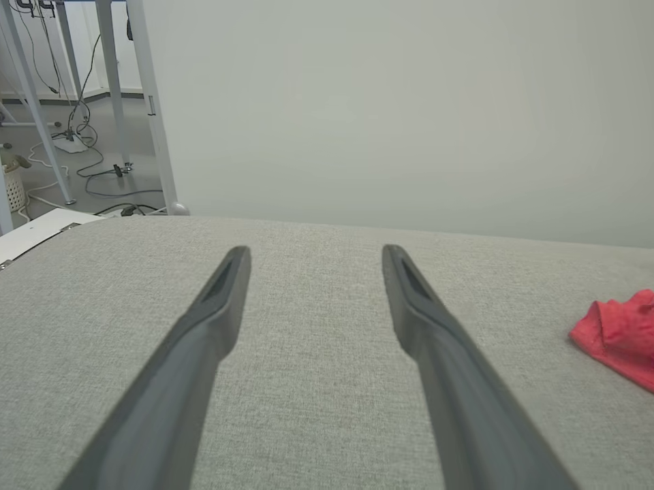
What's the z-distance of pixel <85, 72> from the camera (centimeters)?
220.2
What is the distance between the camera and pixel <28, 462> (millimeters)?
164
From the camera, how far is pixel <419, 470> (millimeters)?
180
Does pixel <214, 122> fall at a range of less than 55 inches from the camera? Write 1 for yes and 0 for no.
1
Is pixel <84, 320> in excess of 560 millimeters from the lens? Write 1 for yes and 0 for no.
0
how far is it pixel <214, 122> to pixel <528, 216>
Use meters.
0.586
